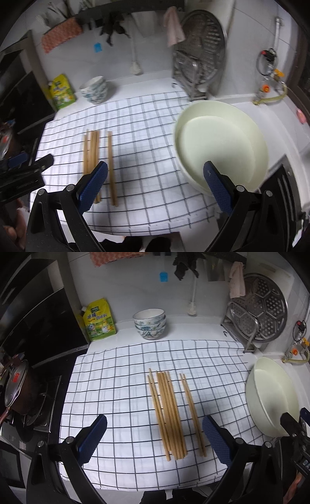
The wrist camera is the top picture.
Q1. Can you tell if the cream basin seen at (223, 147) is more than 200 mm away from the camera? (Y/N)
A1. Y

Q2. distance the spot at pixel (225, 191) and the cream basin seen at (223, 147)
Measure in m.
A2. That's roughly 0.270 m.

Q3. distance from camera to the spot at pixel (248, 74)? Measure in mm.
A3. I'd estimate 339 mm.

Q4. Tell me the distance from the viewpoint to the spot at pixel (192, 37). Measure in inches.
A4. Its depth is about 12.5 in.

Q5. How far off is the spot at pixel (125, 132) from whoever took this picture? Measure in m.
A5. The depth is 0.373 m.

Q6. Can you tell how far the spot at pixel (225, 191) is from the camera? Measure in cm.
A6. Somewhere near 6.7 cm.

